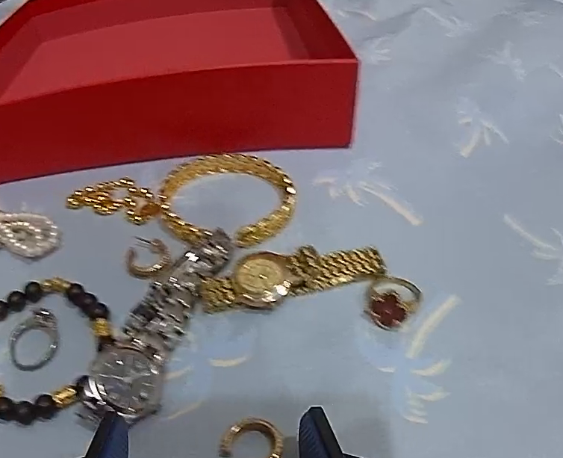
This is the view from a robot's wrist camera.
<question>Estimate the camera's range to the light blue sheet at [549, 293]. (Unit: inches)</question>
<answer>About 6.8 inches.</answer>
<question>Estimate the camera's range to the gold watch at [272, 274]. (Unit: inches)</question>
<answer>About 6.6 inches.</answer>
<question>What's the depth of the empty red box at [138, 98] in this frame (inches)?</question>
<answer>About 8.0 inches.</answer>
